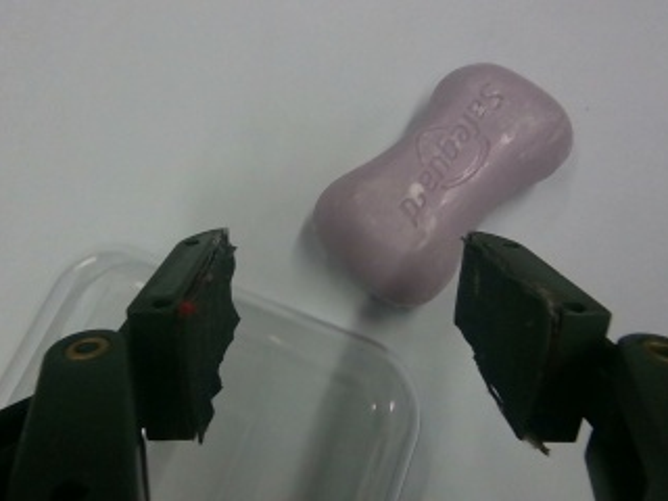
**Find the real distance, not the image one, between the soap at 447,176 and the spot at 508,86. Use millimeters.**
39

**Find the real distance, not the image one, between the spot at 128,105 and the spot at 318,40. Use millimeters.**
91

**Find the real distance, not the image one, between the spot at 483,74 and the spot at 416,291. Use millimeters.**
78

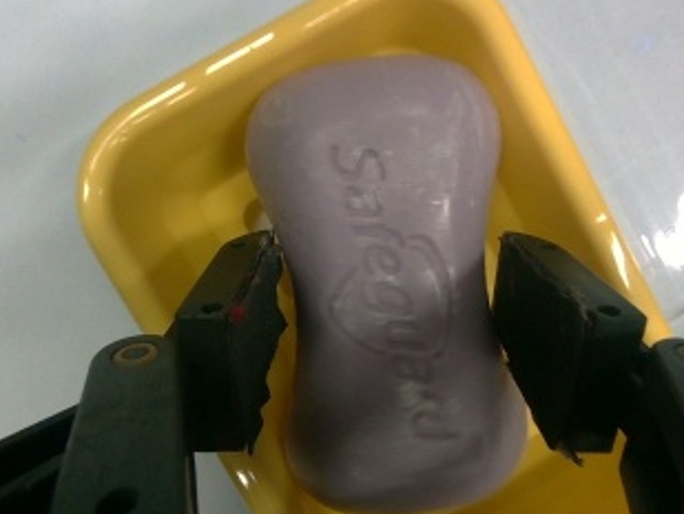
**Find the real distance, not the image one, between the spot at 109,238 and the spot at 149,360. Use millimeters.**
36

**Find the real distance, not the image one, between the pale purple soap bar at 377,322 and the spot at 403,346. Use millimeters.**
6

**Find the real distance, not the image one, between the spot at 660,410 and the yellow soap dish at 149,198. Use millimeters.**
98

